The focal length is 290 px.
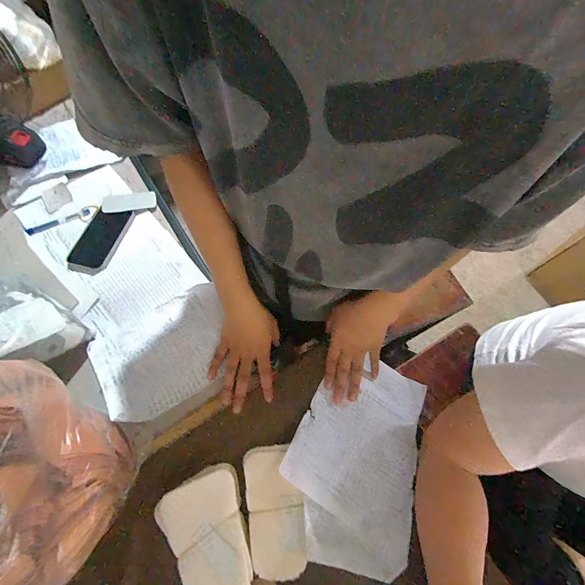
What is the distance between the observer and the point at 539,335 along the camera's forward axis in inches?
19.52

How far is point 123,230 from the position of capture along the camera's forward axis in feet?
1.952

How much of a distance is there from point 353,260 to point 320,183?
0.100 metres

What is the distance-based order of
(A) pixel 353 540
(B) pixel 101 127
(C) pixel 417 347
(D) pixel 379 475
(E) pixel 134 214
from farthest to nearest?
(C) pixel 417 347 > (E) pixel 134 214 > (D) pixel 379 475 > (A) pixel 353 540 > (B) pixel 101 127

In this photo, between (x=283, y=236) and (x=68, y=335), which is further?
(x=68, y=335)

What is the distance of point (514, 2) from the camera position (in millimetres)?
158

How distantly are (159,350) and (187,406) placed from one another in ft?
0.351

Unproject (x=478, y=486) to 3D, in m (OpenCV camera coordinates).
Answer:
(0.259, 0.270, 0.404)

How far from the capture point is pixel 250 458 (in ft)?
1.419

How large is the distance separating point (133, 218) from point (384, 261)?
0.532 meters

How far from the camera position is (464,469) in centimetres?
42.3

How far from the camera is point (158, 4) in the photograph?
190mm

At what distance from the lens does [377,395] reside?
19.64 inches

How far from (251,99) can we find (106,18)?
0.105 m

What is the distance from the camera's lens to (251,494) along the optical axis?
412mm

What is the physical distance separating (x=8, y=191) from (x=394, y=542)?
0.964 metres

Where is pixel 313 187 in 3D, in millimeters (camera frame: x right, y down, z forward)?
(21, -104, 288)

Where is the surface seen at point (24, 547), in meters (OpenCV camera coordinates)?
(-0.237, 0.225, 0.257)

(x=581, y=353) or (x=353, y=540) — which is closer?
(x=581, y=353)

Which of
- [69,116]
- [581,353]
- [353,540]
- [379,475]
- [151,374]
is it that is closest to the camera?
[581,353]

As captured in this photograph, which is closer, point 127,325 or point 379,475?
point 379,475

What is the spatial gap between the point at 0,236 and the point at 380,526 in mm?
842

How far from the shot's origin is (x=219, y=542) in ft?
1.257
